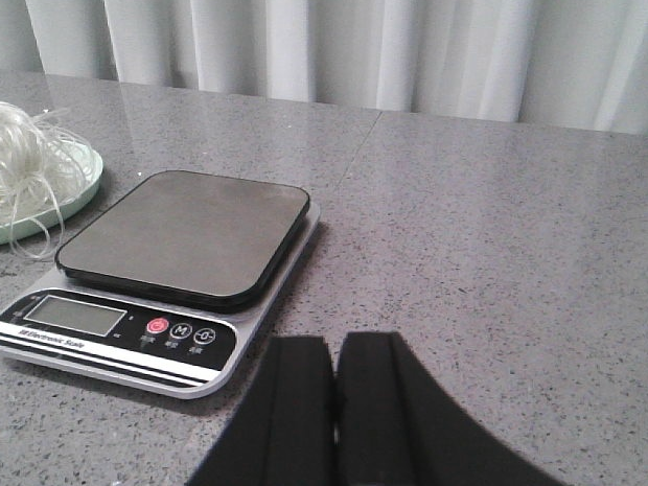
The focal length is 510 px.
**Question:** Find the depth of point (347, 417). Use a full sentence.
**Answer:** Measured from the camera, point (347, 417) is 8.5 cm away.

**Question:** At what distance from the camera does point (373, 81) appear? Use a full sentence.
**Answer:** In camera coordinates, point (373, 81) has a depth of 68.7 cm.

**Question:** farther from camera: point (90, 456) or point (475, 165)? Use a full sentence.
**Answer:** Out of point (90, 456) and point (475, 165), the one further from the camera is point (475, 165).

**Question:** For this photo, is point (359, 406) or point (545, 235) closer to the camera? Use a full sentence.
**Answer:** Between point (359, 406) and point (545, 235), the one more in the foreground is point (359, 406).

